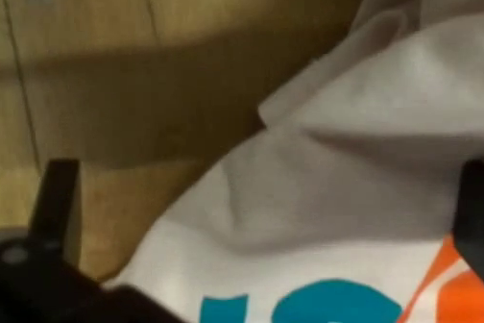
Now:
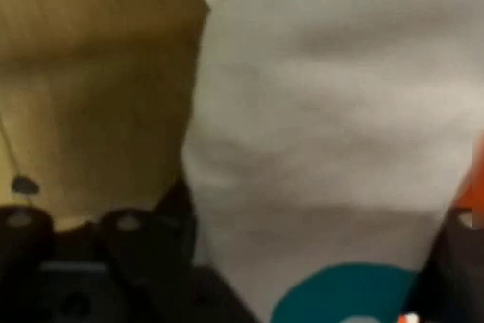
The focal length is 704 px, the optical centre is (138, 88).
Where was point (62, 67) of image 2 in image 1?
[98, 137]
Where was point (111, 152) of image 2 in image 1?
[126, 208]
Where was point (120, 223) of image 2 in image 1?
on the gripper
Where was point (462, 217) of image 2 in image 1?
moved
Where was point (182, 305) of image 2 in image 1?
on the gripper
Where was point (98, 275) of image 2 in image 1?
on the gripper
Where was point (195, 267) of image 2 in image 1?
on the gripper
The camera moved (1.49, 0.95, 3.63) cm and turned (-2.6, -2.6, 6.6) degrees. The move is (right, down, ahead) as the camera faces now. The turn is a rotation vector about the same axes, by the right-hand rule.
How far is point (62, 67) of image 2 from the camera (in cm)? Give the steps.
In image 1: (98, 137)
Lens distortion: small
Corrected for the turn = (98, 137) rotated by (2.6, 2.6, -6.6) degrees = (134, 107)
Disparity in x = 134 - 62 = 72 px
Pixels from centre = 134 - 138 = -4 px
Depth = (focal length * move right - pixels from centre * move ahead) / disparity = (704 * 1.49 - (-4) * 3.63) / 72 = (1048.96 - (-14.52)) / 72 = 1063.48 / 72 = 14.8 cm
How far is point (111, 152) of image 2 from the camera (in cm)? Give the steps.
In image 1: (126, 208)
Lens distortion: small
Corrected for the turn = (126, 208) rotated by (2.6, 2.6, -6.6) degrees = (170, 174)
Disparity in x = 170 - 111 = 59 px
Pixels from centre = 170 - 138 = 32 px
Depth = (focal length * move right - pixels from centre * move ahead) / disparity = (704 * 1.49 - 32 * 3.63) / 59 = (1048.96 - 116.16) / 59 = 932.8 / 59 = 15.8 cm
